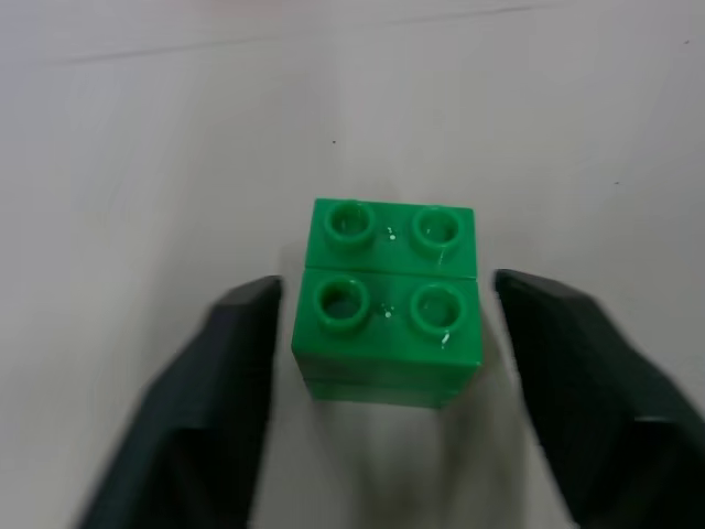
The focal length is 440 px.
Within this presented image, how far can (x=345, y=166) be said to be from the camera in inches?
5.60

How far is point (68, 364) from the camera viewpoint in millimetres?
113

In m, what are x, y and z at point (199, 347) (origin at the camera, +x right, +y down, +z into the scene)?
(-0.026, 0.014, 0.074)

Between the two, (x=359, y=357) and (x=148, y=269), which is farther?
(x=148, y=269)

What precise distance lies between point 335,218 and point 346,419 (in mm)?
49

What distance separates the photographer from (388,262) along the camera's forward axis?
8.7cm

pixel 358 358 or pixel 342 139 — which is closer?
pixel 358 358

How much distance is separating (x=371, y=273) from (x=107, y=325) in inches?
3.12

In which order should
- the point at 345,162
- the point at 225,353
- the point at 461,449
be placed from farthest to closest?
the point at 345,162 → the point at 461,449 → the point at 225,353

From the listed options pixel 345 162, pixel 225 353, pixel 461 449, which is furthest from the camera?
pixel 345 162

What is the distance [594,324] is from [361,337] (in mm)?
40

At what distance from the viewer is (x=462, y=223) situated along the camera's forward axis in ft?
0.289

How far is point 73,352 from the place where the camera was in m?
0.114

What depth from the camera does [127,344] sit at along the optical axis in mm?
116

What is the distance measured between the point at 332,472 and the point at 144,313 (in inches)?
2.60

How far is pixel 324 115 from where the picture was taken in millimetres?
152

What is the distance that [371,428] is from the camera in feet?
0.339

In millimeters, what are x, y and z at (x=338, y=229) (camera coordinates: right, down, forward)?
(-3, -8, 93)

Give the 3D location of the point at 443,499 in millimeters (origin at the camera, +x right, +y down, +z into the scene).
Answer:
(20, 52, 96)

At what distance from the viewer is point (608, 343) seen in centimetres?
6.9

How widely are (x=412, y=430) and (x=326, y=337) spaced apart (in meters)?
0.040

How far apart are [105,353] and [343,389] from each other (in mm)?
66
